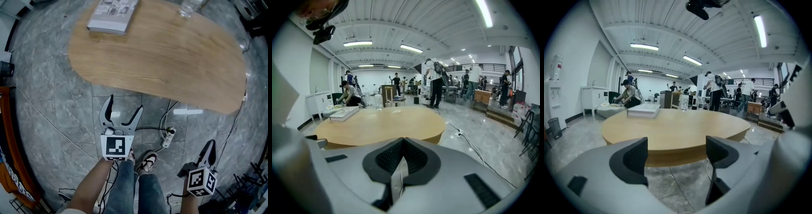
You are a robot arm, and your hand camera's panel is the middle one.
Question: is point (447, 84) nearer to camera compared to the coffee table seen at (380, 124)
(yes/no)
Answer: no

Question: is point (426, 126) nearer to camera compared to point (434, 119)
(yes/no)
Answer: yes

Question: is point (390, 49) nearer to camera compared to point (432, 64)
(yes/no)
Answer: no

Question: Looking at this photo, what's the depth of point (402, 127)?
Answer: 34.5 cm

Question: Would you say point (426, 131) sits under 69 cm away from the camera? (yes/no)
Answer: yes

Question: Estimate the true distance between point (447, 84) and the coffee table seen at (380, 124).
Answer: 198.0 cm

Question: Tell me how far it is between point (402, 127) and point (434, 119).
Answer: 24.0 cm

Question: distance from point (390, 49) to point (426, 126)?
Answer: 426.5 cm

